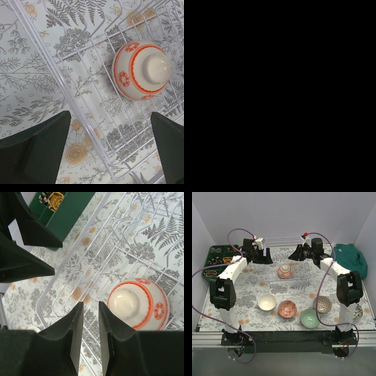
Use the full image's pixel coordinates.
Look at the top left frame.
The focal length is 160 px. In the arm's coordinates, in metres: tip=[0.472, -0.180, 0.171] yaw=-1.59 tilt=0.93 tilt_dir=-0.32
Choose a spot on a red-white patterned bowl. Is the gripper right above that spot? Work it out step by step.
Red-white patterned bowl: at (142, 71)
Going straight down, the gripper lands at: (81, 105)
Error right in the picture: about 0.079 m
Error up in the picture: about 0.056 m
Picture right, in the arm's axes = (cos(yaw), sin(yaw)) = (cos(-1.59), sin(-1.59)) = (-0.019, -1.000)
Picture up, in the arm's axes = (-sin(yaw), cos(yaw)) = (1.000, -0.019)
Move = error right * picture right + error up * picture up = 0.079 * (-0.019, -1.000) + 0.056 * (1.000, -0.019) = (0.054, -0.080) m
Target = tip + move = (0.472, -0.180) + (0.054, -0.080) = (0.526, -0.260) m
Length of the move = sqrt(0.054^2 + (-0.080)^2) = 0.097 m
Lined up (within 0.02 m)? 0.097 >= 0.02, so no
